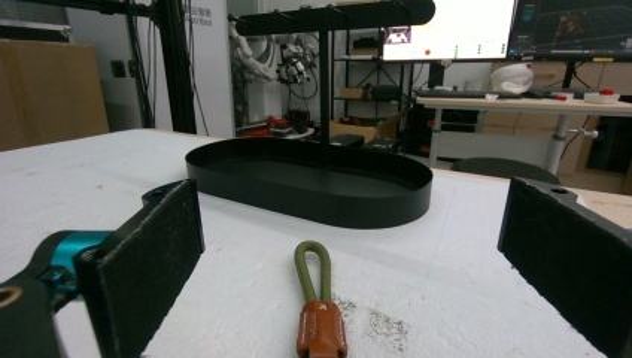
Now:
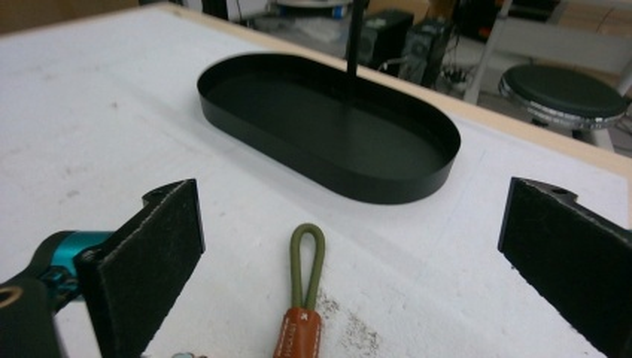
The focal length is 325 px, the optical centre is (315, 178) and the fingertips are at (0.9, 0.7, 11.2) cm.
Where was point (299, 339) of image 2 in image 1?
[322, 322]
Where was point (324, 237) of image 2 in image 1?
[327, 252]
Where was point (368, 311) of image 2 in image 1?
[387, 305]
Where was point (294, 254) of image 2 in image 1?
[300, 263]
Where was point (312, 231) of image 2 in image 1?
[314, 248]
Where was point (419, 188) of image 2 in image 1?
[408, 210]
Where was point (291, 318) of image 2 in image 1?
[309, 310]
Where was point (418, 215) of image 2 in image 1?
[411, 232]
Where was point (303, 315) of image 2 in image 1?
[321, 306]
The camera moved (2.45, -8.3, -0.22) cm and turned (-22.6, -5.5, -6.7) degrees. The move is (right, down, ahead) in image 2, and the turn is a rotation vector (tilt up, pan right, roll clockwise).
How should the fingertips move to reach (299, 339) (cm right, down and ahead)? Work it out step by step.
Match in image 1: (322, 322)
Lens distortion: small
Corrected for the turn = (322, 322) rotated by (22.6, 5.5, 6.7) degrees = (343, 187)
Disparity in y = 187 - 339 = -152 px
Pixels from centre = 187 - 178 = 9 px
Depth = (focal length * move down - pixels from centre * move ahead) / disparity = (325 * (-8.3) - 9 * (-0.22)) / (-152) = (-2697.5 - (-1.98)) / (-152) = -2695.52 / (-152) = 17.7 cm
Right of the camera = (x - centre x) * depth / focal length = (299 - 315) * 17.7 / 325 = -0.9 cm
Down from the camera = (y - centre y) * depth / focal length = (339 - 178) * 17.7 / 325 = 8.8 cm
Offset = (right, down, depth) - fingertips = (-0.9, 8.8, 17.7) - (0.9, 0.7, 11.2) = (-1.8, 8.1, 6.5) cm
Would the fingertips close on that exact spot? no
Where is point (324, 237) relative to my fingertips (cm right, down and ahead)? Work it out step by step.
Match in image 1: (327, 252)
Lens distortion: small
Corrected for the turn = (327, 252) rotated by (22.6, 5.5, 6.7) degrees = (357, 125)
Disparity in y = 125 - 237 = -112 px
Pixels from centre = 125 - 178 = -53 px
Depth = (focal length * move down - pixels from centre * move ahead) / disparity = (325 * (-8.3) - (-53) * (-0.22)) / (-112) = (-2697.5 - 11.66) / (-112) = -2709.16 / (-112) = 24.2 cm
Right of the camera = (x - centre x) * depth / focal length = (324 - 315) * 24.2 / 325 = 0.7 cm
Down from the camera = (y - centre y) * depth / focal length = (237 - 178) * 24.2 / 325 = 4.4 cm
Offset = (right, down, depth) - fingertips = (0.7, 4.4, 24.2) - (0.9, 0.7, 11.2) = (-0.2, 3.7, 13.0) cm
Would the fingertips close on that exact spot? no
